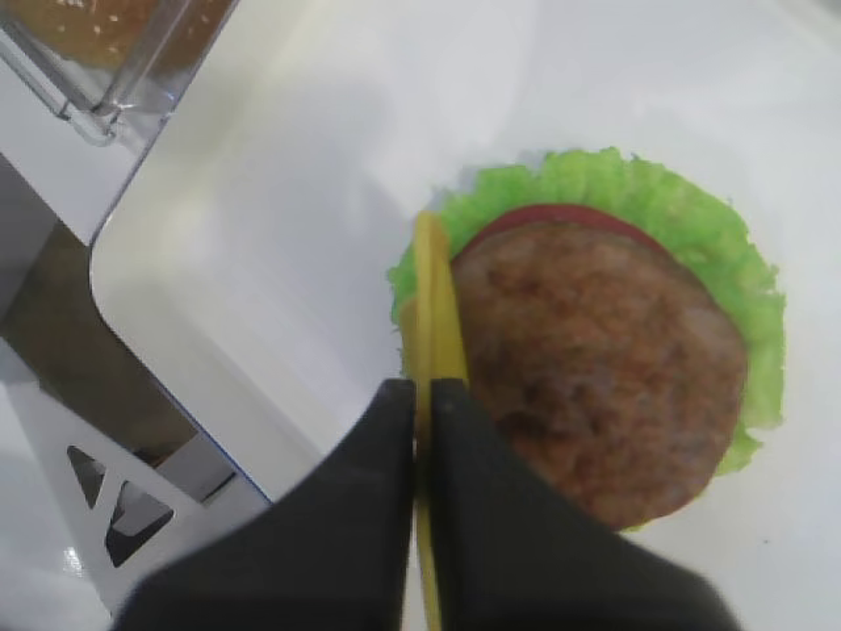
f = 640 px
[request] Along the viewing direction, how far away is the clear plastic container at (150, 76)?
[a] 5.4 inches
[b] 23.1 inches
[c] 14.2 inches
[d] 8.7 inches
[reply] d
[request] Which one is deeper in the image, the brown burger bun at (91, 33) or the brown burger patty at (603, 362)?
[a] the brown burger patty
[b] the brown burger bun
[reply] b
